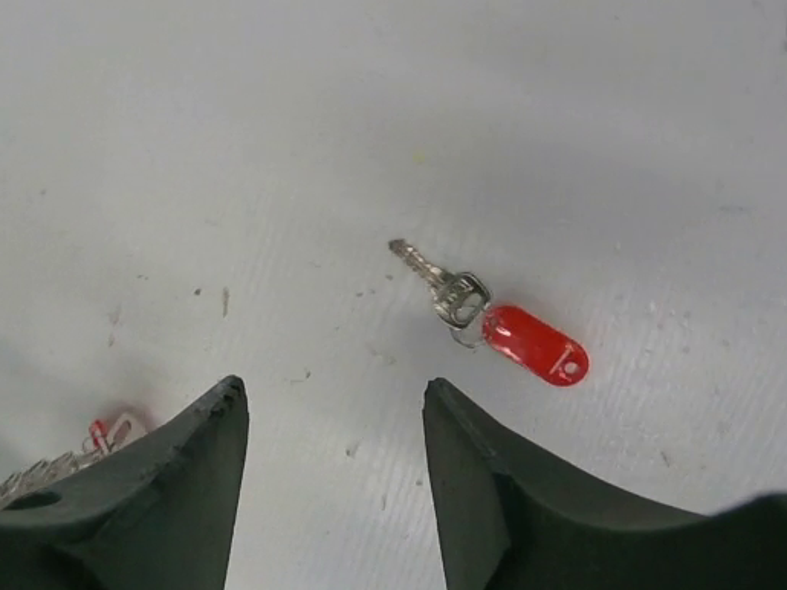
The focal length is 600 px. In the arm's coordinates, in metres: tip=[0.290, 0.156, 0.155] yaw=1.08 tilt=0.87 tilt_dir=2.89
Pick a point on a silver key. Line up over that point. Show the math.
Silver key: pixel (459, 295)
Going straight down, the gripper lands at: (415, 343)
Error right in the image ≈ 0.020 m
Error up in the image ≈ 0.023 m
Image right, in the arm's axes = (cos(yaw), sin(yaw)) = (cos(1.08), sin(1.08)) = (0.471, 0.882)
Image up, in the arm's axes = (-sin(yaw), cos(yaw)) = (-0.882, 0.471)
Move = error right · image right + error up · image up = 0.020 · (0.471, 0.882) + 0.023 · (-0.882, 0.471) = (-0.011, 0.028) m
New position = tip + move = (0.290, 0.156) + (-0.011, 0.028) = (0.279, 0.184) m
Length of the move = √((-0.011)² + 0.028²) = 0.030 m
Already lined up (within 0.02 m)? 0.030 ≥ 0.02, so no
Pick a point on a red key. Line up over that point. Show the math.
Red key: pixel (520, 337)
Going straight down, the gripper lands at: (415, 343)
Error right in the image ≈ 0.047 m
Error up in the image ≈ 0.006 m
Image right, in the arm's axes = (cos(yaw), sin(yaw)) = (cos(1.08), sin(1.08)) = (0.471, 0.882)
Image up, in the arm's axes = (-sin(yaw), cos(yaw)) = (-0.882, 0.471)
Move = error right · image right + error up · image up = 0.047 · (0.471, 0.882) + 0.006 · (-0.882, 0.471) = (0.017, 0.044) m
New position = tip + move = (0.290, 0.156) + (0.017, 0.044) = (0.307, 0.200) m
Length of the move = √(0.017² + 0.044²) = 0.047 m
Already lined up (within 0.02 m)? 0.047 ≥ 0.02, so no
